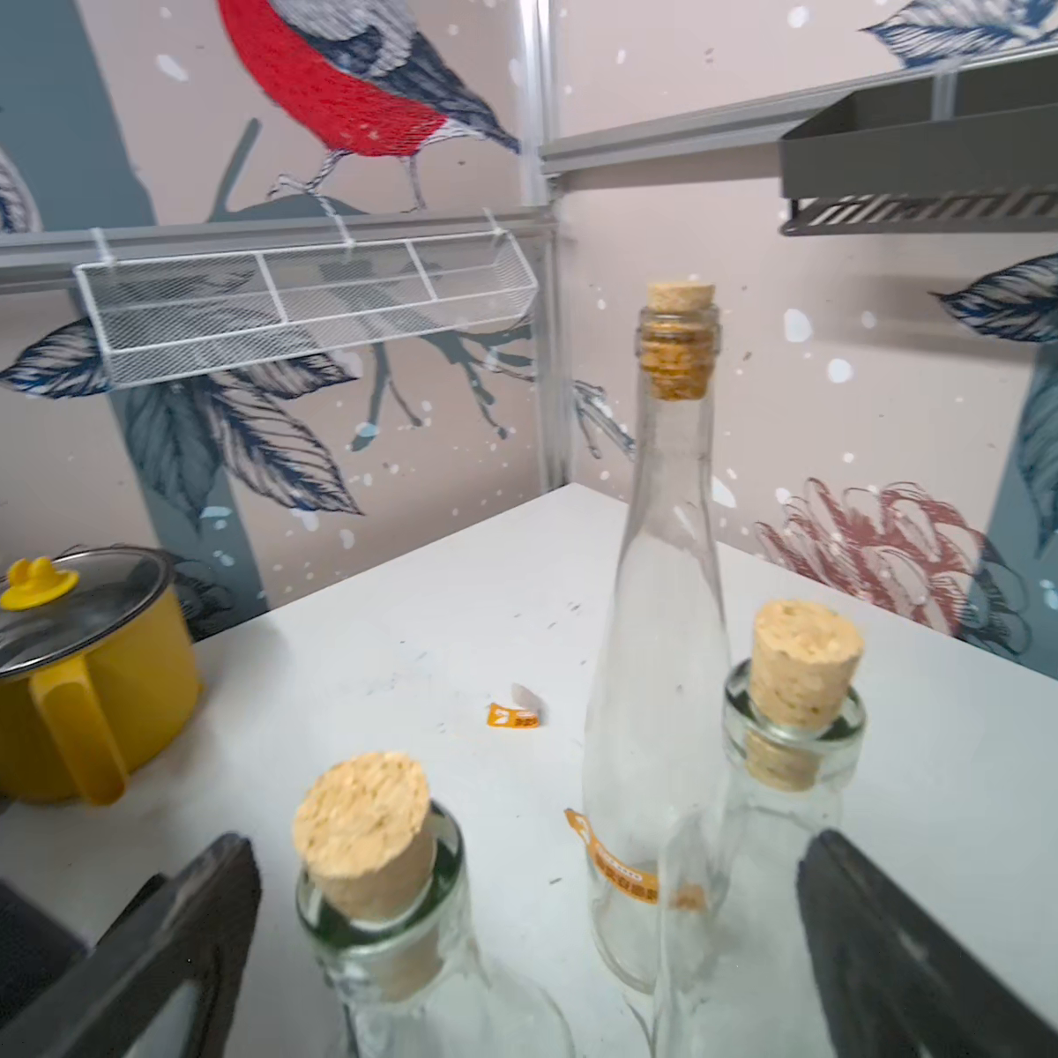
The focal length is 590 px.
For my lab report, what is the width of the cork at 360,835 (mm)? No need to be exact.
21 mm.
What's the depth of the small bottle at 413,986 in this frame?
Options: 101 mm | 35 mm | 171 mm | 60 mm
101 mm
Work out which of the cork at 360,835 and the orange label at 636,883 is closer to the camera.
Options: the cork | the orange label
the cork
